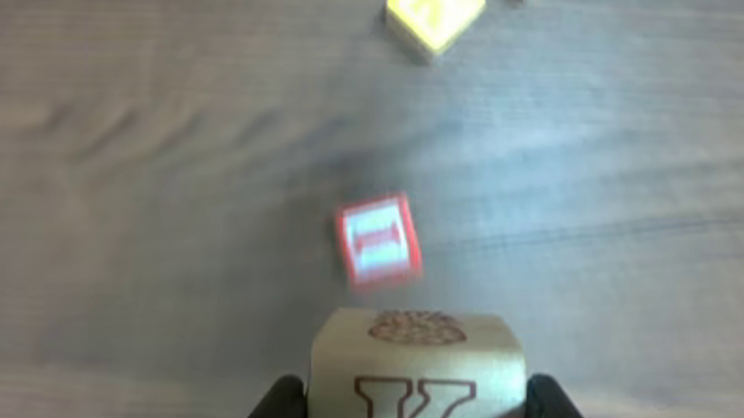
> With y measured upward from the image's bottom edge, which of the red-bordered block @ column 375, row 231 or the yellow cube @ column 433, row 0 comes first when sorting by y ascending?
the red-bordered block
> If fog creeps into the image from the bottom edge, which of the red-bordered block @ column 375, row 231 or the whitish block @ column 416, row 372 is swallowed first?
the whitish block
> If the camera focused exactly on the whitish block @ column 416, row 372, would the yellow cube @ column 433, row 0 be blurred because it lies behind the focus or in front of the focus?
behind the focus
> If the picture were mirrored top-to-bottom, would the yellow cube @ column 433, row 0 then sit nearer the top edge than the whitish block @ column 416, row 372?
no
